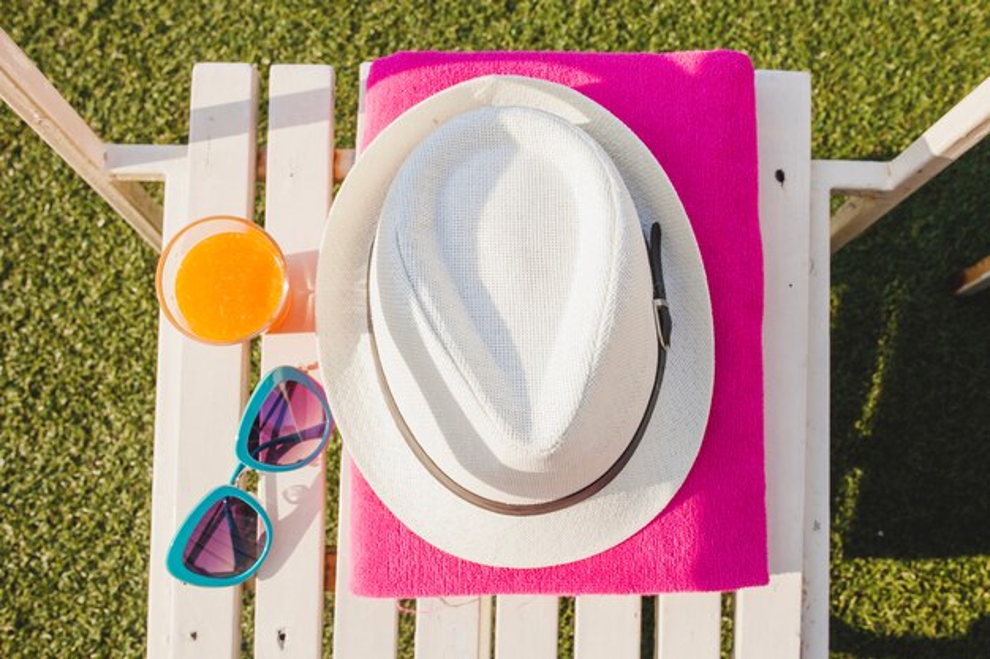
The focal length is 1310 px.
How wide is the folded pink towel at (731, 255) from the gripper's point of view? -> About 276 mm.
Length of the sunglasses (longest side)? -> That's around 153 mm.
Which object, the white straw hat or the folded pink towel at (731, 255), has more distance to the camera? -> The folded pink towel sits farther back.
